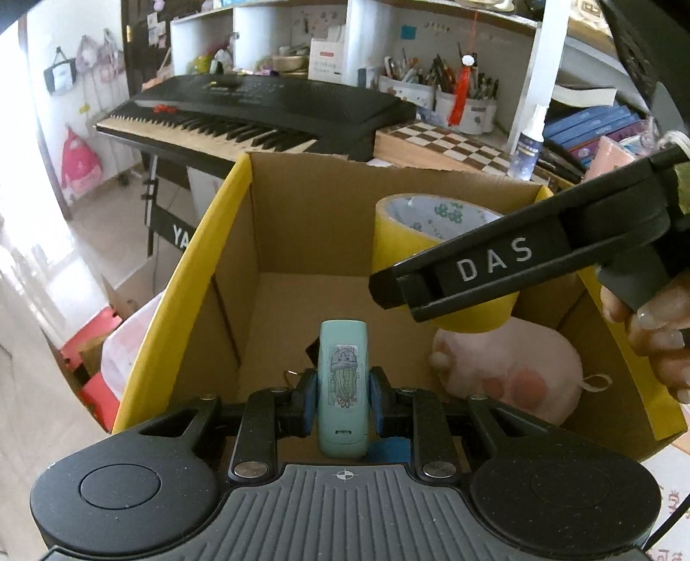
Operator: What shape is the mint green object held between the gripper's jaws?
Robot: It is a long, narrow block with rounded corners.
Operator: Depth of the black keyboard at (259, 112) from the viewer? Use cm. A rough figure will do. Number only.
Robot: 54
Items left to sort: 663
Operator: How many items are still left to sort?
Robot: 663 items
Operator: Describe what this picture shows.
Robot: A black gripper holds a mint green object over an open cardboard box with a plush toy and a roll of tape, with a musical keyboard and cluttered shelves behind.
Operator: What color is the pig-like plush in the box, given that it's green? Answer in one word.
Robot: Pink
